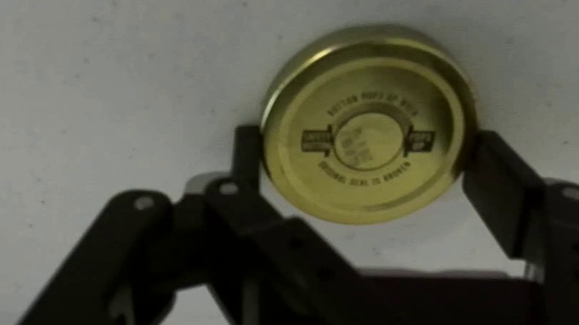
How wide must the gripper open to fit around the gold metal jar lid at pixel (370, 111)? Approximately 64 millimetres.
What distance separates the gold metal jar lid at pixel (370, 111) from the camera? Approximately 154 millimetres.
